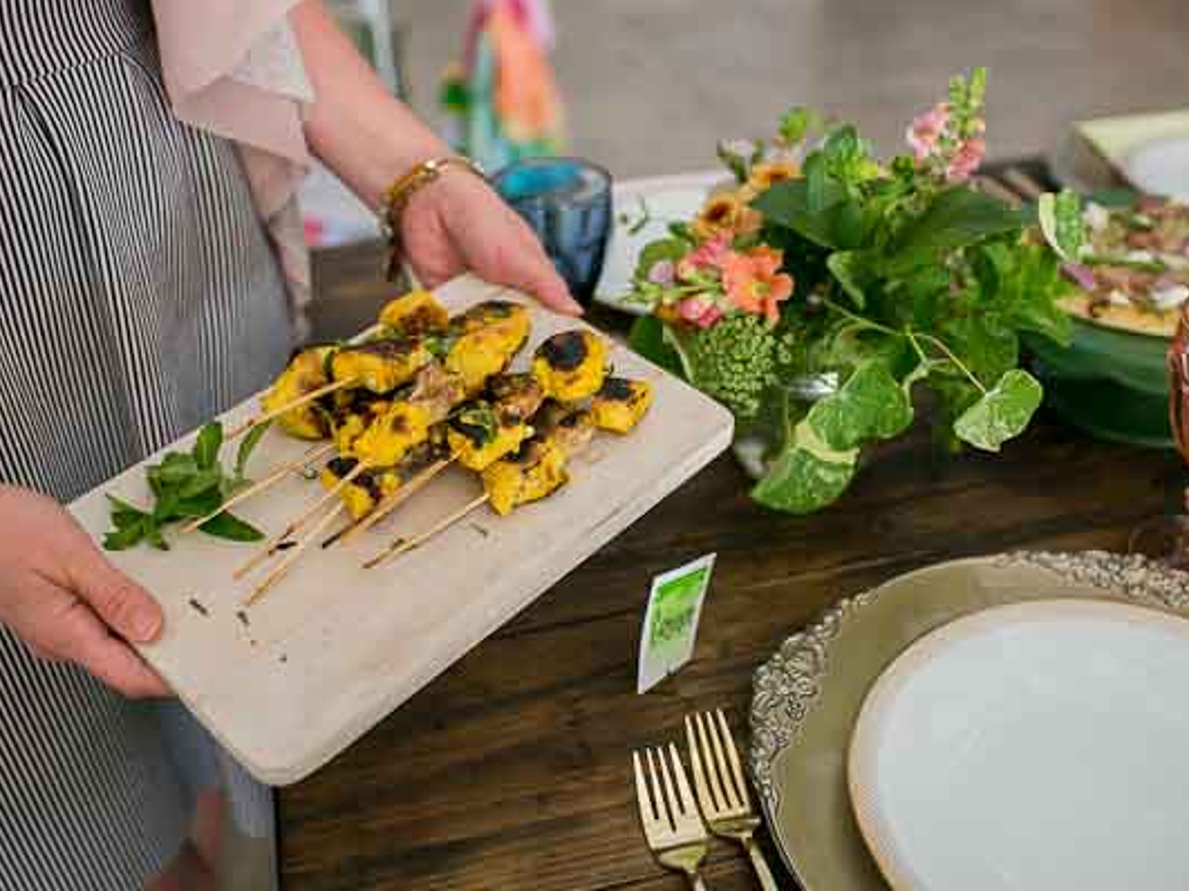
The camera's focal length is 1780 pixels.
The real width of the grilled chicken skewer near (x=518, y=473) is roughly 0.03 m.
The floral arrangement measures 0.31 m across.
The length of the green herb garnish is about 0.12 m.
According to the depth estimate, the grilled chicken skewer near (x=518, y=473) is 1.12 m from the camera.
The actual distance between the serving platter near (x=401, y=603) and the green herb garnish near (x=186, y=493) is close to 0.16 m.
